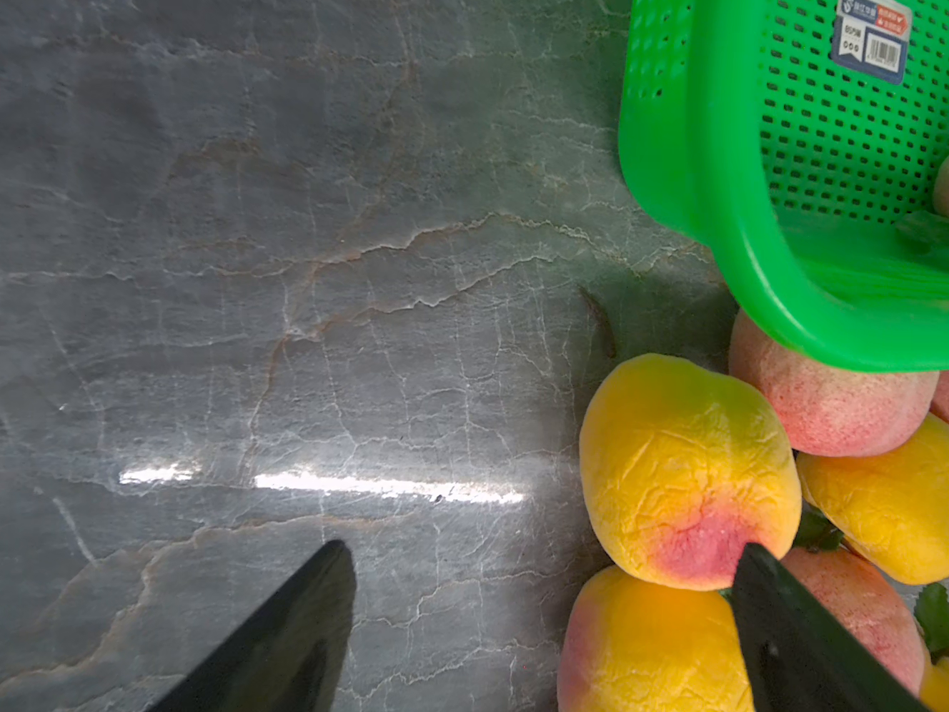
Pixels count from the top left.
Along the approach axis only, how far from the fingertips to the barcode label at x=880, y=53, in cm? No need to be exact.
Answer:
Approx. 20 cm.
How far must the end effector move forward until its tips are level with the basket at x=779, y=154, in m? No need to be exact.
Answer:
That'd be 0.17 m.
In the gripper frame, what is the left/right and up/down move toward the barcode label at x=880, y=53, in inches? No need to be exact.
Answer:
Move 7 in to the right and 3 in up.
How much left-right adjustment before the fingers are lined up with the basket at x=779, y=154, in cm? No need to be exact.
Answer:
Around 12 cm to the right.
